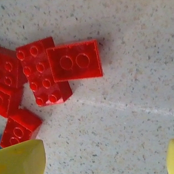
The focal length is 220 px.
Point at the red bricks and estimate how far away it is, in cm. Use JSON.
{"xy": [34, 78], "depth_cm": 21.1}
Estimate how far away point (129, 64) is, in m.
0.20
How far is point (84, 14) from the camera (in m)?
0.20
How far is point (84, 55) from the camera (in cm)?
18.7
